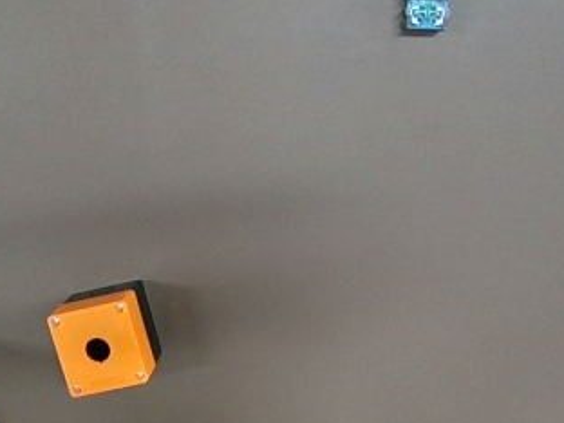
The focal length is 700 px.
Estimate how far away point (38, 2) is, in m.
0.61
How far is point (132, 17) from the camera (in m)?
0.62
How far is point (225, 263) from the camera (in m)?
0.66
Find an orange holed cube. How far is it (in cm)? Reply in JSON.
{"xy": [102, 328], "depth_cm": 60.4}
